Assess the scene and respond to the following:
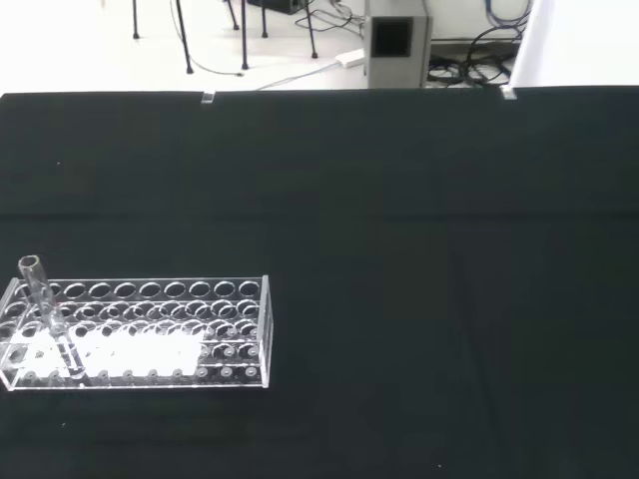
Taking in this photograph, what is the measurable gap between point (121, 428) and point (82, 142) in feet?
1.675

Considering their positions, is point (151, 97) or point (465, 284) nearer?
point (465, 284)

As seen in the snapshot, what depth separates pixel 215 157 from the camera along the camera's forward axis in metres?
0.886

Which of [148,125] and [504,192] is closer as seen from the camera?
[504,192]

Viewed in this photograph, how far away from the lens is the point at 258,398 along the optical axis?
1.905 feet

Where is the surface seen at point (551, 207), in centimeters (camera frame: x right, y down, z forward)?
(29.7, -4.4, 79.7)

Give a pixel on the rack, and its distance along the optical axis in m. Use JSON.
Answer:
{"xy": [151, 330], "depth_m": 0.595}

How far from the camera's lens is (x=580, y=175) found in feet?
2.788

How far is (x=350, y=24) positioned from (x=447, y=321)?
2.635 m

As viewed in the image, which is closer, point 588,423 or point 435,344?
point 588,423

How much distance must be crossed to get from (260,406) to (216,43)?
2570 millimetres

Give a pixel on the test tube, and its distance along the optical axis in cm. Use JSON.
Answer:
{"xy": [40, 300], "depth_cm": 52.4}

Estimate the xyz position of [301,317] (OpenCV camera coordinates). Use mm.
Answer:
(-23, 84, 656)

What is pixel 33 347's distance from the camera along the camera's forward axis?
0.594 metres

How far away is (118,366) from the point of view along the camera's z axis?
1.971 feet

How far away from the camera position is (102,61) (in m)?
2.738

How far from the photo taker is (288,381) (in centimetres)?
59.5

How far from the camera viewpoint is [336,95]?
102.2 centimetres

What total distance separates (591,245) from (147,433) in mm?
543
